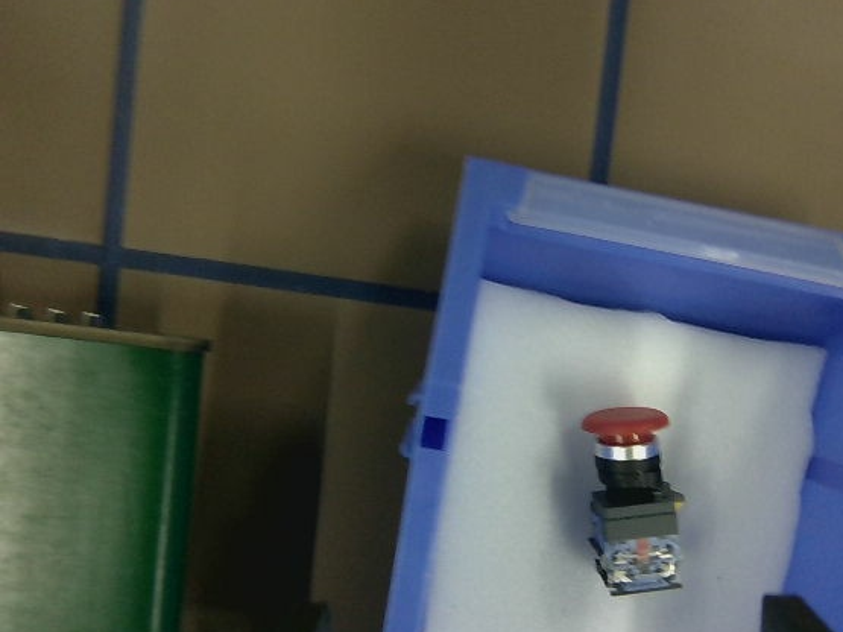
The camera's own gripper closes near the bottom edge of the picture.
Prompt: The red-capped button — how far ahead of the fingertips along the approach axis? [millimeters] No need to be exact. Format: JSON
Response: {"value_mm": 146}

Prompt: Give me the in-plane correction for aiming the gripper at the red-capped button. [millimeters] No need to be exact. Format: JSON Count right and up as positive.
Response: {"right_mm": 43, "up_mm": 13}

